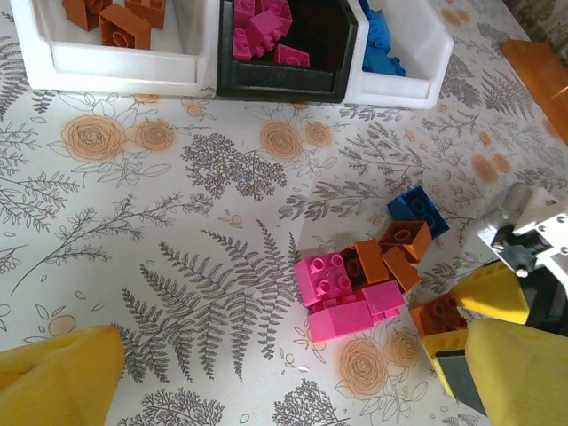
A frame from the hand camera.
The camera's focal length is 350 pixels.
[request] Quick one, camera's view: which side of the orange brick @ (395, 259) is farther from the gripper, right or left?
a) left
b) right
[reply] b
[request] Which way, left or right, would I slide the gripper in a photo edit to move it away from the orange-brown brick @ (438, 315)?
a) left
b) right
[reply] a
[request] If each half of the frame held a separate inventory, which half's inventory, left or right, would contain the orange-brown brick @ (438, 315)?
a) left
b) right
[reply] b
[request] Passing an item from the spot of the blue brick @ (411, 206) to the spot of the pink brick @ (322, 279), which image direction does it move: right or left?
a) right
b) left
[reply] b
[request] To push the orange brick @ (395, 259) away from the gripper, which side of it should your hand go on, left or right, as seen from the camera?
a) left
b) right
[reply] a
[request] Would the NumPy slice img[:, img.shape[1] // 2:] include the blue brick @ (411, 206)?
a) yes
b) no
[reply] a
